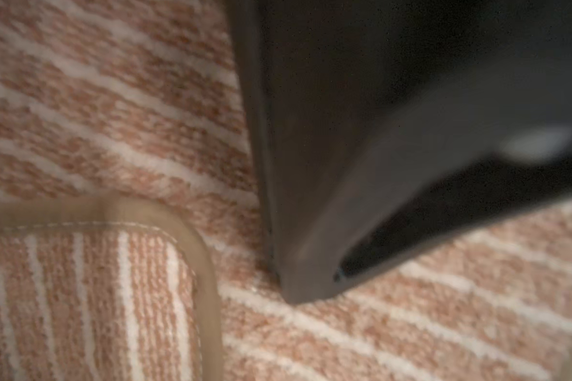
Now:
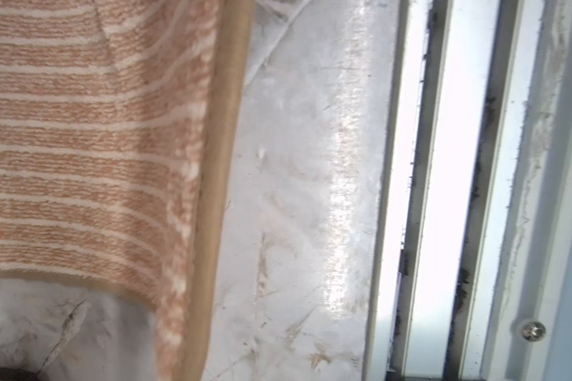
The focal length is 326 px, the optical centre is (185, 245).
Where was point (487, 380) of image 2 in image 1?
out of view
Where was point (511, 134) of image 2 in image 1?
out of view
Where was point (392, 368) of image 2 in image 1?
out of view
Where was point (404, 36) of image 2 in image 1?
out of view
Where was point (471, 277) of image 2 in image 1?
out of view
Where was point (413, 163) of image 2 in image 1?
out of view
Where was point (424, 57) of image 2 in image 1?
out of view
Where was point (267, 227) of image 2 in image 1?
out of view
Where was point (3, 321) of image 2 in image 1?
out of view
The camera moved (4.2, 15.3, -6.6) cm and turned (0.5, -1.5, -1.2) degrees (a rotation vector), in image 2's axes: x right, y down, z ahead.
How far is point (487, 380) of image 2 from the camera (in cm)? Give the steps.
Match in image 1: out of view, so can't triangulate
Depth ≈ 17.7 cm
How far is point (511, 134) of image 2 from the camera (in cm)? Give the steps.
Match in image 1: out of view, so can't triangulate
Depth ≈ 15.9 cm
